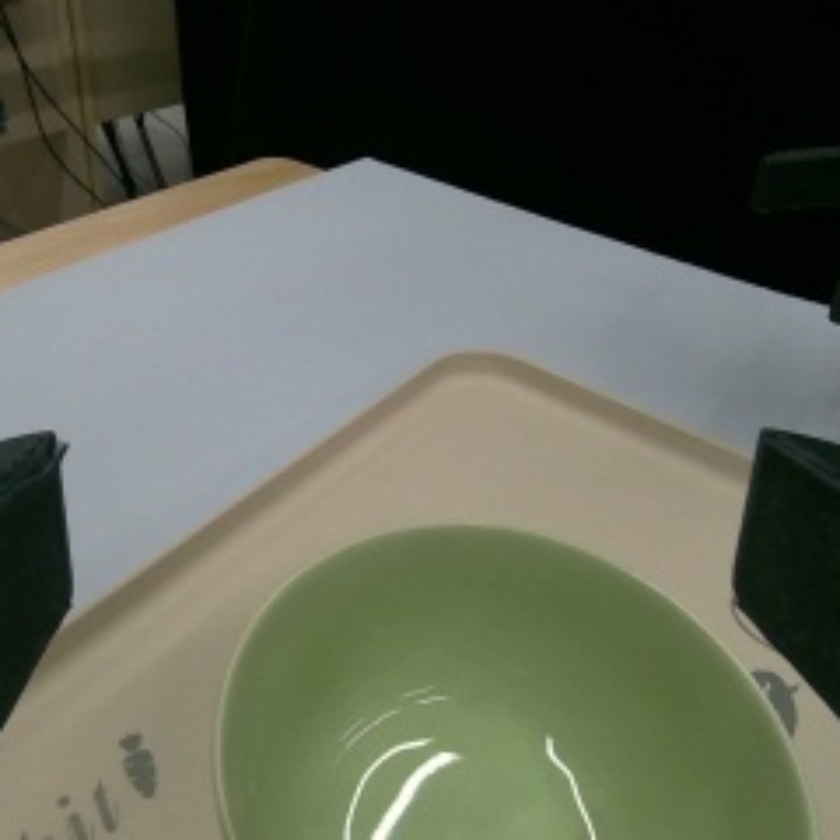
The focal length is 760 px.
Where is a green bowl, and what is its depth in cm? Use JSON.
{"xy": [481, 691], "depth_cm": 21.6}
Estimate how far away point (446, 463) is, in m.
0.324
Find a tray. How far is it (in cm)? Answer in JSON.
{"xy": [495, 446], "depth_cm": 33.6}
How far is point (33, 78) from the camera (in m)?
1.422
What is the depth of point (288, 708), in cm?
18.9
